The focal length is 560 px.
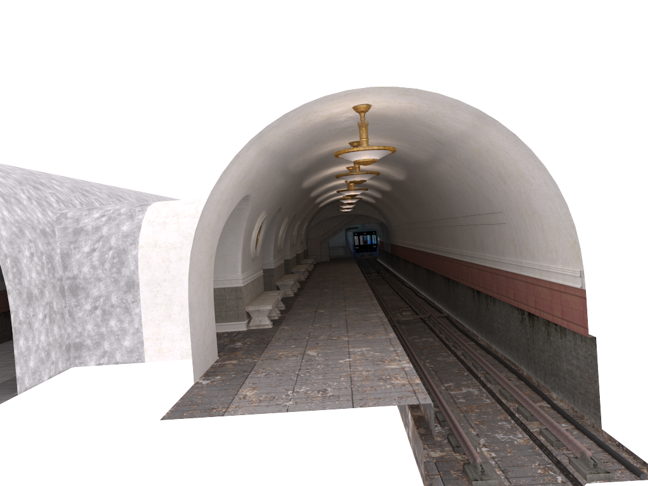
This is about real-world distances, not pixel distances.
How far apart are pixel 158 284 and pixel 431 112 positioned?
5.40 meters

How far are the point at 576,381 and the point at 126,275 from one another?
7.53 metres

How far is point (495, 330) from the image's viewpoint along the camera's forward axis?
42.9ft

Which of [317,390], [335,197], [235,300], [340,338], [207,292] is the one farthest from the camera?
[335,197]

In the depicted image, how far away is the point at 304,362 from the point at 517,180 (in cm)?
454

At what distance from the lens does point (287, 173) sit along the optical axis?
511 inches

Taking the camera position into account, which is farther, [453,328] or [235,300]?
[453,328]

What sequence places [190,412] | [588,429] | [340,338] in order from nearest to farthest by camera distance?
[190,412] → [588,429] → [340,338]

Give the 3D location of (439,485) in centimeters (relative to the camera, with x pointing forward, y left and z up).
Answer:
(656, -135, -284)

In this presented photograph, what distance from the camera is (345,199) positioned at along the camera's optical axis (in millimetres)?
21934

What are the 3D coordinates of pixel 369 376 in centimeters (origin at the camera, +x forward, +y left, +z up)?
(775, -63, -184)

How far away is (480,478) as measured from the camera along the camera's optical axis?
649cm

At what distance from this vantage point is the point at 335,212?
36.8m

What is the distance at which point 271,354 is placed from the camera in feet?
31.5

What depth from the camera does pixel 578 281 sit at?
8041mm

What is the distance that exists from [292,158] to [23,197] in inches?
199

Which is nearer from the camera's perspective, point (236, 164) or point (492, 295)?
point (236, 164)

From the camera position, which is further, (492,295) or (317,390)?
(492,295)

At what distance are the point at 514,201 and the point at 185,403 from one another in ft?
21.2

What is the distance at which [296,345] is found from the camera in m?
10.2

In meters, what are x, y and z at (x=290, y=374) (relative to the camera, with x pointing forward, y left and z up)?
(8.17, 0.49, -1.91)

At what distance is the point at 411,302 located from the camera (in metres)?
21.8

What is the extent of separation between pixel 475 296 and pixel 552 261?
599 cm
